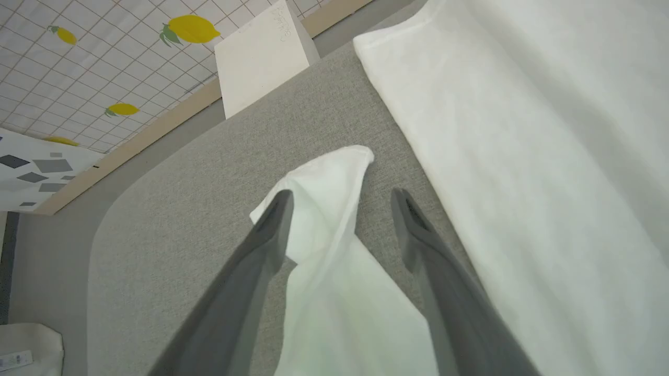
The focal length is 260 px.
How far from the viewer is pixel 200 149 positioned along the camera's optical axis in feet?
0.82

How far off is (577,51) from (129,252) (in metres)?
0.39

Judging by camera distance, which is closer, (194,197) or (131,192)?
(194,197)

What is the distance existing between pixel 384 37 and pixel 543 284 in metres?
0.18

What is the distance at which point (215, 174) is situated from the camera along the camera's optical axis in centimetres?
22.6

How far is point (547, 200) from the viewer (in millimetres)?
121

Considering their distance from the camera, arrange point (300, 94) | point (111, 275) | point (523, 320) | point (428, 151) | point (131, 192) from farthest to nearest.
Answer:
1. point (131, 192)
2. point (111, 275)
3. point (300, 94)
4. point (428, 151)
5. point (523, 320)

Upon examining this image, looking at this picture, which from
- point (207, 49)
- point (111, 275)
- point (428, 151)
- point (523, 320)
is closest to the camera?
point (523, 320)

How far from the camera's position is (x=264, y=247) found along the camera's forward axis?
0.08m

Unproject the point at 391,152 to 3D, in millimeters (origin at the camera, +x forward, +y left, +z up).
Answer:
(161, -37, 17)

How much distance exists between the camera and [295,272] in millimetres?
154

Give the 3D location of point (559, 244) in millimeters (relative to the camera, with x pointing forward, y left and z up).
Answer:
(114, -104, -30)

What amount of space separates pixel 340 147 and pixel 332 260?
7.7 cm

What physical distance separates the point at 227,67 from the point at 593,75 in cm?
66.9

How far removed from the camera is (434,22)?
17.6 centimetres

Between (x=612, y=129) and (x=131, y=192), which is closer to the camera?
(x=612, y=129)

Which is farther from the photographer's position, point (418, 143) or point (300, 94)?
point (300, 94)

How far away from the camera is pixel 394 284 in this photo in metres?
0.14

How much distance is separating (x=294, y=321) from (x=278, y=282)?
0.03 meters

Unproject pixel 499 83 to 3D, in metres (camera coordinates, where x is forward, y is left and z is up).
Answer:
(0.145, -0.096, 0.055)

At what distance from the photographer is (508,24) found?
152 mm

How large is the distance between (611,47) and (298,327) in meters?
0.23

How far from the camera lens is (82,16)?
1.626 ft
